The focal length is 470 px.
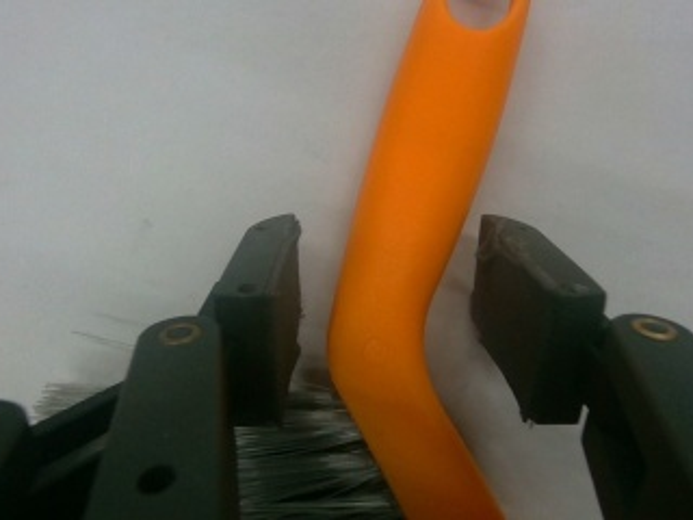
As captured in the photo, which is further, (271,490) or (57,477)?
(271,490)

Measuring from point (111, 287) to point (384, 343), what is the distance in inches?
2.55

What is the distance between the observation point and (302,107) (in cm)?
11.6

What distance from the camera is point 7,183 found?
4.45 inches

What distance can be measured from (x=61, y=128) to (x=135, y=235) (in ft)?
0.109

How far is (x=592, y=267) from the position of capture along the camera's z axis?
0.109 metres

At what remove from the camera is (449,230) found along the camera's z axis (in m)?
0.096

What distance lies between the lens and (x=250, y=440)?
95 mm

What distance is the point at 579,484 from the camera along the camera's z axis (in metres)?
0.101

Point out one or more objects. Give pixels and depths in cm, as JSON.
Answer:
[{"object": "brush", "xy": [406, 284], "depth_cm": 9.3}]

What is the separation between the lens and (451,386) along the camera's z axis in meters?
0.105

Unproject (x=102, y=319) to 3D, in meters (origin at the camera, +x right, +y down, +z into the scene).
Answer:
(-0.055, 0.014, 0.107)

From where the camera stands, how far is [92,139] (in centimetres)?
11.5

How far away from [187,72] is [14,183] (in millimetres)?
49

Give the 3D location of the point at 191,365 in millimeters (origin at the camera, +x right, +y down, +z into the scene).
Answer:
(-21, 14, 64)

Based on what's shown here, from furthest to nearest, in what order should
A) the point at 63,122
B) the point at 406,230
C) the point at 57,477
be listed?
the point at 63,122 > the point at 406,230 > the point at 57,477

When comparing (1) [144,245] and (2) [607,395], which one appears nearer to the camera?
(2) [607,395]

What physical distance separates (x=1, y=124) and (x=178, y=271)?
5.8 centimetres
